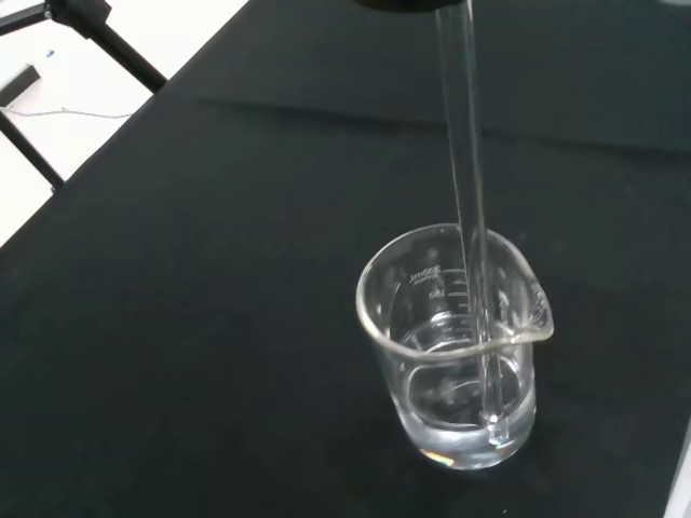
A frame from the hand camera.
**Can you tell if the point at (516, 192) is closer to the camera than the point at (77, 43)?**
yes

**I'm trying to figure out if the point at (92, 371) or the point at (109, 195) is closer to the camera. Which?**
the point at (92, 371)

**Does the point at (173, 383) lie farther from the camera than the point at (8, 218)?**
no

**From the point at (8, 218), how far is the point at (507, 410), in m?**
about 1.834 m

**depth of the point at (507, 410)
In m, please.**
about 0.276 m

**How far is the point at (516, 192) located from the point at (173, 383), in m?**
about 0.238 m

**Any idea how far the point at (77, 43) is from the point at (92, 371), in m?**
about 2.283 m

